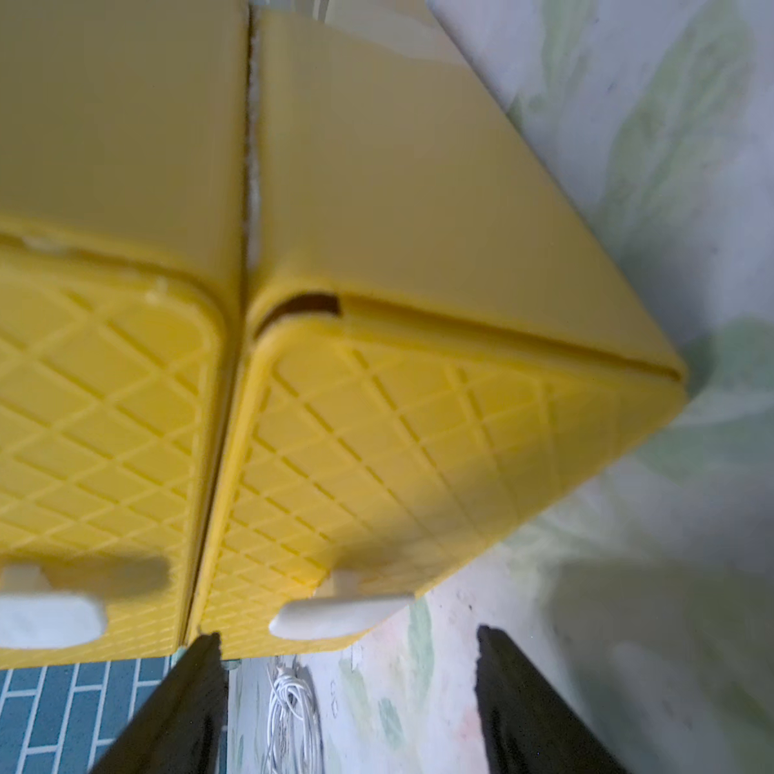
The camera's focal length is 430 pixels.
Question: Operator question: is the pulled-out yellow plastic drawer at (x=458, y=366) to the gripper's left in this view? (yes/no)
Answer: no

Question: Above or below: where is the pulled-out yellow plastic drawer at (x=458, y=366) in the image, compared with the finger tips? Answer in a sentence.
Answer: The pulled-out yellow plastic drawer at (x=458, y=366) appears above the finger tips in the image.

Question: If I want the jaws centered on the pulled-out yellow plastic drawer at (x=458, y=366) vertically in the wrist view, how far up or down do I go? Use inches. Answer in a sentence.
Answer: The TCP, moving up or down in the tool frame to center on the pulled-out yellow plastic drawer at (x=458, y=366), needs to go 2.6 inches up.

